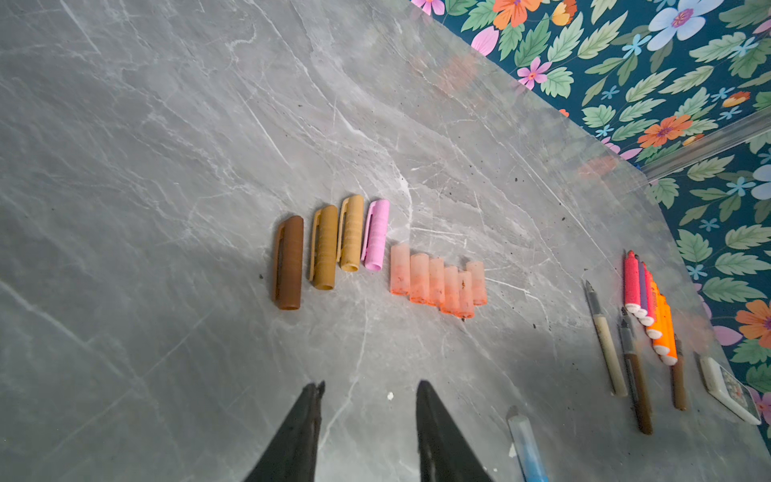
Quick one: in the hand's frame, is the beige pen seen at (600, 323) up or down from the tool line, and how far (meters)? 0.139 down
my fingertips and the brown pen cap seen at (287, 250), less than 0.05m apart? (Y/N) N
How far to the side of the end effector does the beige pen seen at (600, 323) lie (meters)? 0.275 to the right
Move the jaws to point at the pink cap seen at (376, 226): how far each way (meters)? 0.002 to the right and 0.003 up
